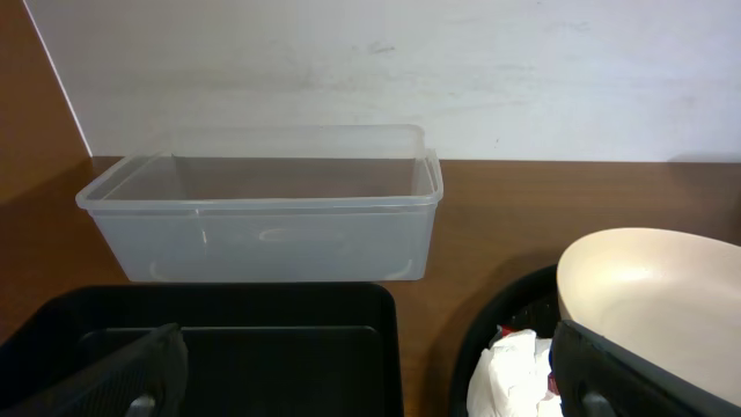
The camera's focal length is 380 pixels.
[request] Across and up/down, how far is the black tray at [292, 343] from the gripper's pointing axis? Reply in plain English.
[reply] The sideways and vertical offset from the gripper's axis to the black tray at [292, 343] is 6.2 cm left and 15.4 cm down.
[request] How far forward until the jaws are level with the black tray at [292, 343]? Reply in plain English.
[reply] For the fingertips to be even with the black tray at [292, 343], the arm must advance 14.9 cm.
